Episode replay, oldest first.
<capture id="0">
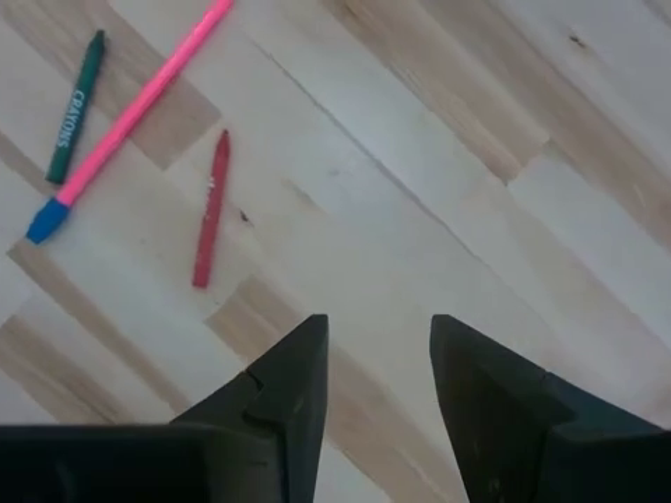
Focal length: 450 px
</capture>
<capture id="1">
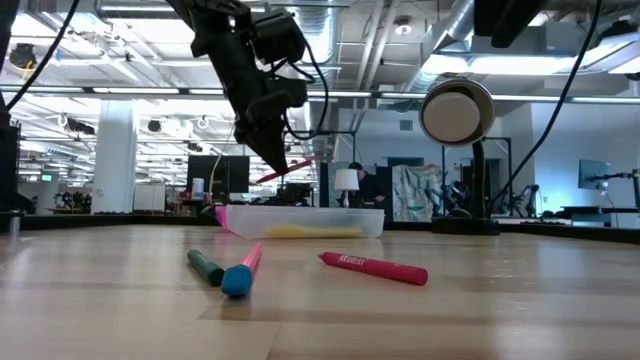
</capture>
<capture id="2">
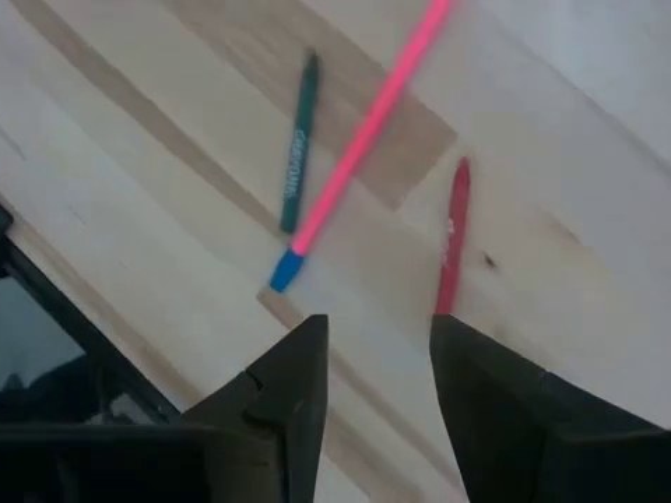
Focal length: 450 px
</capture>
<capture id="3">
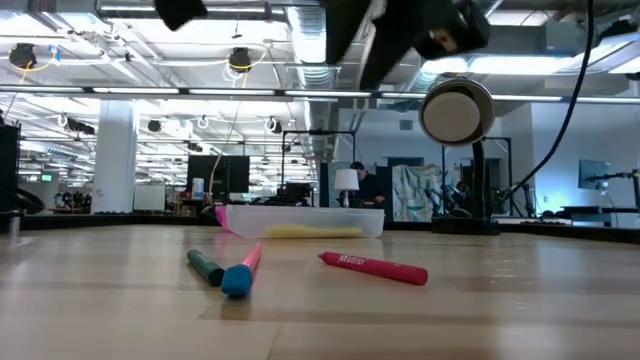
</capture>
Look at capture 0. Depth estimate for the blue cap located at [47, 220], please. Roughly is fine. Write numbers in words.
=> Twenty-three centimetres.
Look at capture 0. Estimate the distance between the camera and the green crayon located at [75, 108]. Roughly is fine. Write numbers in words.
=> Twenty-four centimetres.
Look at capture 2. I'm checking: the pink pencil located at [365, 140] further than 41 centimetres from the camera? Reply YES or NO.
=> NO.
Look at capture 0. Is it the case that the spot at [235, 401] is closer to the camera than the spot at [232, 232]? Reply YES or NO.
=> YES.
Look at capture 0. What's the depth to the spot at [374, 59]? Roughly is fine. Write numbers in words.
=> Twenty-seven centimetres.
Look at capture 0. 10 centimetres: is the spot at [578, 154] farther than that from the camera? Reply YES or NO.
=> YES.
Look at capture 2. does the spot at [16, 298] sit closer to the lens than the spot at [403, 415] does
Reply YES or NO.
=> NO.
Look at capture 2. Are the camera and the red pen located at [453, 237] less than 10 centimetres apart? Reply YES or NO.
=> NO.
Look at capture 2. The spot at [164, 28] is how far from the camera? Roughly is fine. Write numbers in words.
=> Twenty-four centimetres.
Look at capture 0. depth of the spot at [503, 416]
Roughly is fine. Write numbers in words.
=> Seven centimetres.
